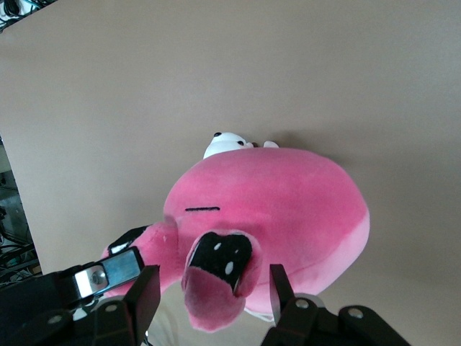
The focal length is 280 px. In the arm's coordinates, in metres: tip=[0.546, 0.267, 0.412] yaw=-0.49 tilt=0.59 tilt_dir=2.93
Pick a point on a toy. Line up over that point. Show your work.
Toy: pixel (274, 195)
Spot straight below the gripper: (213, 275)
Gap right in the image ≈ 0.003 m
Gap up in the image ≈ 0.026 m
Image right, in the arm's axes = (cos(yaw), sin(yaw)) = (cos(-0.49), sin(-0.49)) = (0.882, -0.471)
Image up, in the arm's axes = (-sin(yaw), cos(yaw)) = (0.471, 0.882)
Move = gap right × image right + gap up × image up = 0.003 × (0.882, -0.471) + 0.026 × (0.471, 0.882) = (0.015, 0.022) m
Target = tip + move = (0.546, 0.267) + (0.015, 0.022) = (0.561, 0.289) m
Distance to move = √(0.015² + 0.022²) = 0.027 m
Lined up to begin with (within 0.02 m)? 0.027 ≥ 0.02, so no
